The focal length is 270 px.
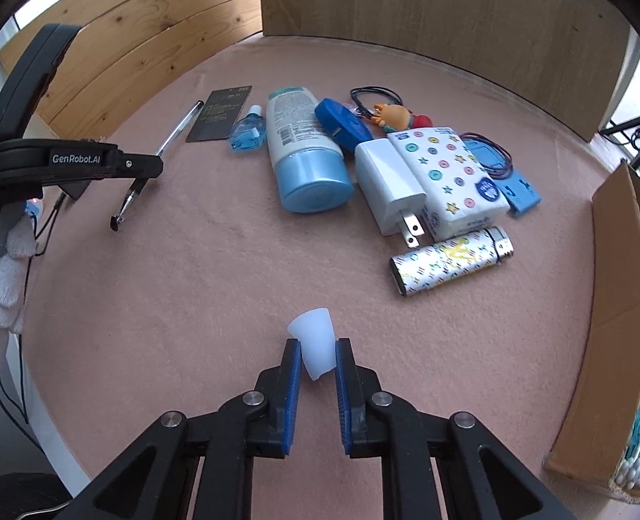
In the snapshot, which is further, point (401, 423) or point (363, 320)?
point (363, 320)

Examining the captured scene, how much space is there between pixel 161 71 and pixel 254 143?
277mm

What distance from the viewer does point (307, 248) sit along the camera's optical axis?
15.5 cm

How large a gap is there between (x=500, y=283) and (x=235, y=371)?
0.527 ft

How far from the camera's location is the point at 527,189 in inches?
6.14

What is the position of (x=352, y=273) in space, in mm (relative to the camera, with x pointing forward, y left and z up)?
(147, -18, -7)

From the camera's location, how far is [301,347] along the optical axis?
0.368 ft

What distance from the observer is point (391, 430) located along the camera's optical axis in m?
0.061

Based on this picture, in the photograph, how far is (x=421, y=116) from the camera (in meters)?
0.183

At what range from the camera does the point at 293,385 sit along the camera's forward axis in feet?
0.273

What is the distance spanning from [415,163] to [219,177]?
0.138 metres

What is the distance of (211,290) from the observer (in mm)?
148

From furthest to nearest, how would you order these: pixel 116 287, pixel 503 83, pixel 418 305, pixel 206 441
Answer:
pixel 503 83 → pixel 116 287 → pixel 418 305 → pixel 206 441

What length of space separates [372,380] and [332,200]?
103 mm

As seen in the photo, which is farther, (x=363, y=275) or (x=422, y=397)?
(x=363, y=275)

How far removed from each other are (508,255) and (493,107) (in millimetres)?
197

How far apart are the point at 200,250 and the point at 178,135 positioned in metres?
0.131

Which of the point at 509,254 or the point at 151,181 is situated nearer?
the point at 509,254

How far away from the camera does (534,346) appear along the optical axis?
0.117 m

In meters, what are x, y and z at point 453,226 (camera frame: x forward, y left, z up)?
(0.131, -0.071, 0.019)

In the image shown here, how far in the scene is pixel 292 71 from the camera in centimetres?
25.6

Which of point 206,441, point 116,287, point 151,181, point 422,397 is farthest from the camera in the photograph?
point 151,181

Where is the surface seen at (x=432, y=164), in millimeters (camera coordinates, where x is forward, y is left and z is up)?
(141, -66, 57)
